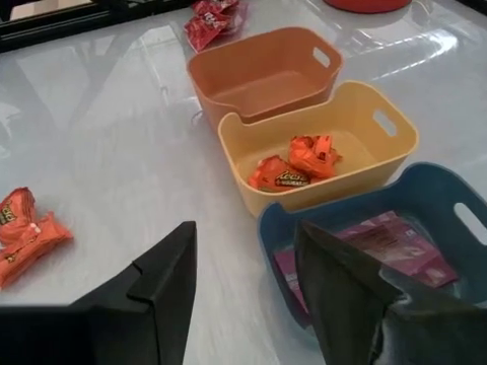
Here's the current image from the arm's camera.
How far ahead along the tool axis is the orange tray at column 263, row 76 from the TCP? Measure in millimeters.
341
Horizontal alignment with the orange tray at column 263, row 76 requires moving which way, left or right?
right
